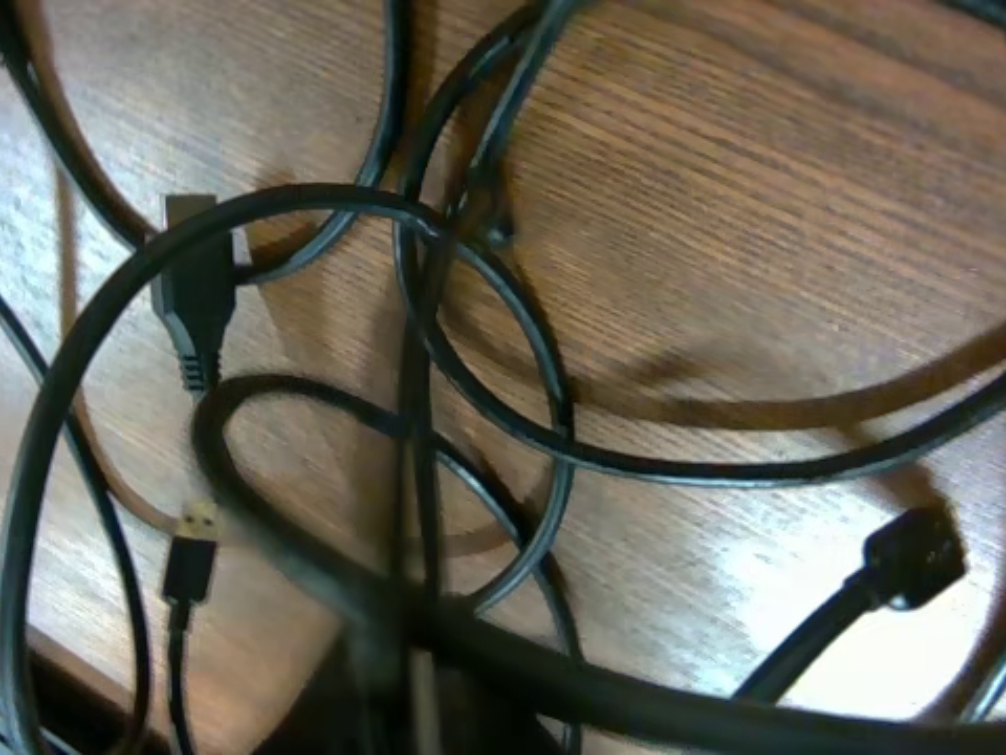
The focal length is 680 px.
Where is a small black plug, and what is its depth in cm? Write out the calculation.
Pixel: (914, 546)
Edges: (868, 586), (957, 533)
Size in pixels = √((957 − 868)² + (586 − 533)²) = 104 px
True size ≈ 2.3 cm
Distance from the camera = focal length × true size ÷ size in pixels = 680 × 2.3 ÷ 104 = 15.0 cm
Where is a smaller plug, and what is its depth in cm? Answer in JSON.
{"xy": [193, 292], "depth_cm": 17.2}
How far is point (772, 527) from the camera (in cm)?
16.0
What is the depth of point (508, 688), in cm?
6.6
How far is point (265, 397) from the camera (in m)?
0.203
